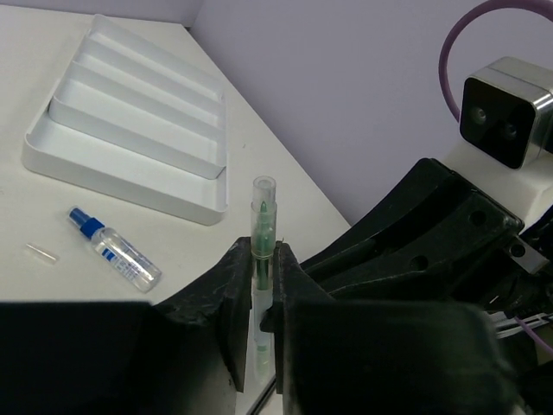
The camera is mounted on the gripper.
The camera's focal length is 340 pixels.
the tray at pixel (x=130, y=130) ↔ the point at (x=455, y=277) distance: 18 inches
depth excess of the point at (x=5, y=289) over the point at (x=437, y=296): 7 inches
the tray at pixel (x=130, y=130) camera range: 19 inches
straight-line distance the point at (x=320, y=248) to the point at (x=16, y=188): 19 inches
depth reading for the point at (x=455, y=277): 6 inches
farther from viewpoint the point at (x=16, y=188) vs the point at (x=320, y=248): the point at (x=320, y=248)
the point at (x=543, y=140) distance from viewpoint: 6 inches
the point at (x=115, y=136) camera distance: 19 inches
